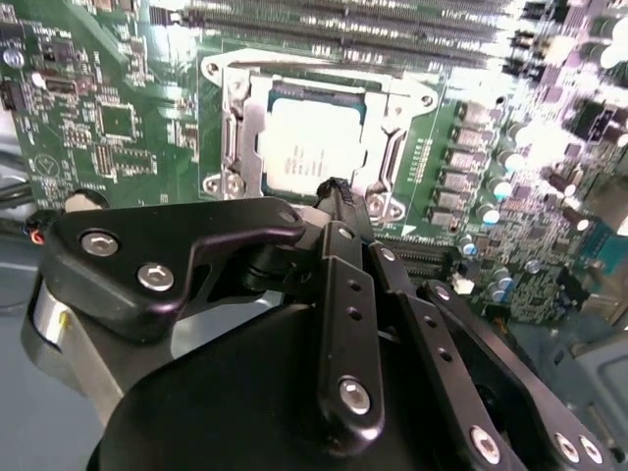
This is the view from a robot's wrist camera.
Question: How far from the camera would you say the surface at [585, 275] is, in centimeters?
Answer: Roughly 20.5 cm.

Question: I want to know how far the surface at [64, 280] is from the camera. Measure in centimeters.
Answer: Roughly 7.0 cm.

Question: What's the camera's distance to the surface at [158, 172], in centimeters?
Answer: Roughly 19.6 cm.

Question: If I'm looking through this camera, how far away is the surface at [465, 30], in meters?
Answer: Roughly 0.155 m.

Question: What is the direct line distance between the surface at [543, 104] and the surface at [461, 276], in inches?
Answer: Roughly 3.5 in.

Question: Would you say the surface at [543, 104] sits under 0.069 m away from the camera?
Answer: No.

